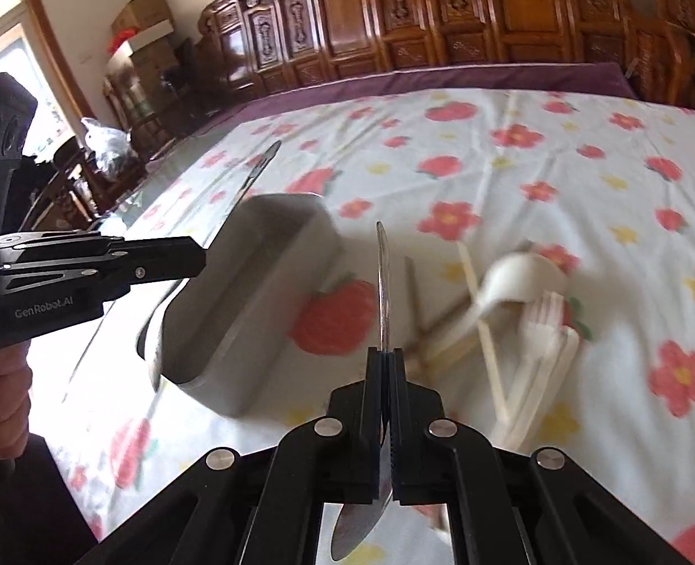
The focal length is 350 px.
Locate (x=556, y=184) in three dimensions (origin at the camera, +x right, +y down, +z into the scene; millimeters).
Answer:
(210, -100, 293)

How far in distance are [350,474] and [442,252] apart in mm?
242

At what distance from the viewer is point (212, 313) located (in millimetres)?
343

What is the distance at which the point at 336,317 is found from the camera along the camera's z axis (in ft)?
0.927

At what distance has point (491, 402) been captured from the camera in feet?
0.630

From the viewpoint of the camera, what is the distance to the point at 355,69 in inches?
47.90

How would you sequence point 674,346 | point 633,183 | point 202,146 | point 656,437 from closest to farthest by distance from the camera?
point 656,437 → point 674,346 → point 633,183 → point 202,146

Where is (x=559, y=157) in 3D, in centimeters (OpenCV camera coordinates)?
(23.8, -14.3, 31.8)

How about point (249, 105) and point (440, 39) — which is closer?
point (440, 39)

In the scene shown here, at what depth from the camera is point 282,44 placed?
1.300 m

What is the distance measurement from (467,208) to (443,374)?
17.3 cm

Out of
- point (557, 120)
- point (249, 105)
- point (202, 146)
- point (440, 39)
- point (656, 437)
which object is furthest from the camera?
point (249, 105)

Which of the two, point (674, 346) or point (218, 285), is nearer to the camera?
point (674, 346)

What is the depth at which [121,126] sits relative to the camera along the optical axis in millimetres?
1583

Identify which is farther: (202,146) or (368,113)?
(202,146)

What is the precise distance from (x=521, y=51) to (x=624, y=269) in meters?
1.045

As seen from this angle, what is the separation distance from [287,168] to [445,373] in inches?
16.09

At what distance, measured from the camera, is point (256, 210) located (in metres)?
0.372

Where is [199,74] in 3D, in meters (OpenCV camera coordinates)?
(-0.935, -1.239, 1.676)

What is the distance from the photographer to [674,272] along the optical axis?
18.3 cm

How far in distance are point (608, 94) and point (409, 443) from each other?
93.9cm

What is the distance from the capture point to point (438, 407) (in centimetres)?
9.0

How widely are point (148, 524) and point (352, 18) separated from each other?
1.496 metres
